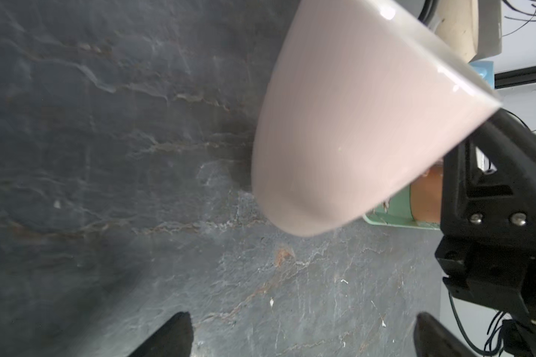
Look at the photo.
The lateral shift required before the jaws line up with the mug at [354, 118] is 1.8 centimeters to the right.
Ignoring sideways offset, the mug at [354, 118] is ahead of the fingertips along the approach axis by 1.9 centimeters.
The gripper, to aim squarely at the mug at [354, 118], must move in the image up.
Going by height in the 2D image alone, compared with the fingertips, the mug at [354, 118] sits higher.
